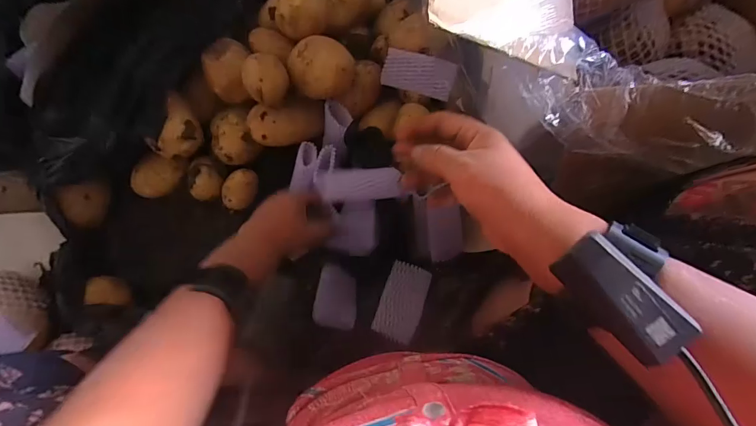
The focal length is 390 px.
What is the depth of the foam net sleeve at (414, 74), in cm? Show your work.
Opposite edges: (384, 63), (454, 82)
Physical size ≈ 10.5 cm
Apparent size = √((454 - 384)² + (82 - 63)²) = 73 px
Distance from the camera = focal length · physical size / apparent size = 390 · 10.5 / 73 = 56.1 cm
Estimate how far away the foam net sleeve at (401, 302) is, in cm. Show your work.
Opposite edges: (415, 265), (390, 339)
Physical size ≈ 11.0 cm
Apparent size = √((415 - 390)² + (339 - 265)²) = 78 px
Distance from the camera = focal length · physical size / apparent size = 390 · 11.0 / 78 = 55.0 cm
